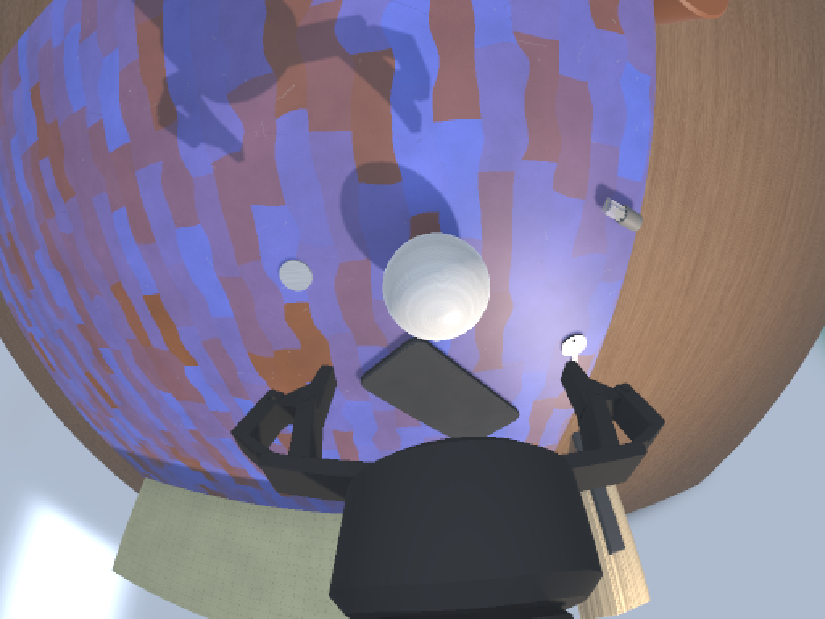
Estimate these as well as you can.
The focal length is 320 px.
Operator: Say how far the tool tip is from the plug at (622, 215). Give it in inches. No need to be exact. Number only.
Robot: 7
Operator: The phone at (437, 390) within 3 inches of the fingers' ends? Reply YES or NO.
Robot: NO
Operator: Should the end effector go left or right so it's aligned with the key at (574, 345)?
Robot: right
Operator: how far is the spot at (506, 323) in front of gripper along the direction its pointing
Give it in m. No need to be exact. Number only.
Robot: 0.11
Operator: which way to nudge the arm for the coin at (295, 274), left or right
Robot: left
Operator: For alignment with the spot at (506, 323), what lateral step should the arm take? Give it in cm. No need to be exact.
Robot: 6 to the right
